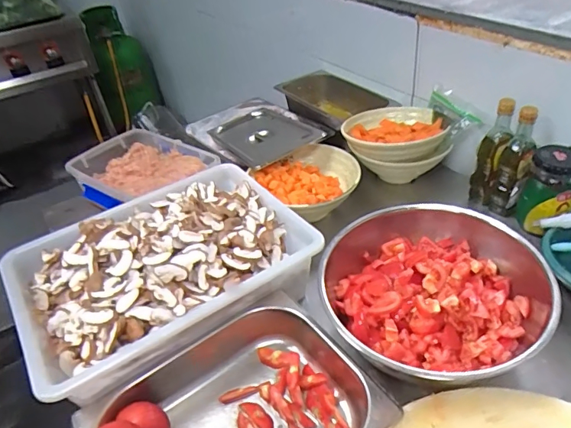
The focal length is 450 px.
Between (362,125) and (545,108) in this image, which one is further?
(362,125)

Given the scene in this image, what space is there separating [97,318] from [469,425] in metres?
0.486

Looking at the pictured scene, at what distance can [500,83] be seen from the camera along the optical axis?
33.14 inches

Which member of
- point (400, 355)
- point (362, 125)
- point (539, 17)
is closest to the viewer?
point (400, 355)

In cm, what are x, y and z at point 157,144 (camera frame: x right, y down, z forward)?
(-31.6, -17.4, 114.9)

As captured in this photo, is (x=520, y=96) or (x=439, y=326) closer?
(x=439, y=326)

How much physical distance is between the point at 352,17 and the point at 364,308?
35.85 inches

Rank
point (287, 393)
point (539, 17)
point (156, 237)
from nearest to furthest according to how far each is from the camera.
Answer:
point (287, 393), point (156, 237), point (539, 17)

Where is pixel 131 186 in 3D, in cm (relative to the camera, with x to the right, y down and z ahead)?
(-36.3, -6.6, 110.2)

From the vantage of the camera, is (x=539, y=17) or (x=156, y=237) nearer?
(x=156, y=237)

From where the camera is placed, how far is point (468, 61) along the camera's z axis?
888 millimetres

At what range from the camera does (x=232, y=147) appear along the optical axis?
111.6 centimetres

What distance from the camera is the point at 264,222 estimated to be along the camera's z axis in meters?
0.784

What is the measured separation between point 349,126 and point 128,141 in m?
0.553

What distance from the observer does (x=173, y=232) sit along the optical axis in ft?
2.330

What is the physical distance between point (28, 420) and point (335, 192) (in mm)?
1295

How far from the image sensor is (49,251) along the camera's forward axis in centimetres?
78.4

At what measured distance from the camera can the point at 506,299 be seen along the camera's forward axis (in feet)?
2.055

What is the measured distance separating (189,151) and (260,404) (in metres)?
0.641

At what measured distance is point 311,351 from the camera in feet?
2.247

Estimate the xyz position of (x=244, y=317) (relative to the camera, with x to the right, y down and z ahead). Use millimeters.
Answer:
(-61, 157, 694)

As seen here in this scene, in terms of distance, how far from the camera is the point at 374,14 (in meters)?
1.132

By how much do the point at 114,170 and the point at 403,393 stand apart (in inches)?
33.76
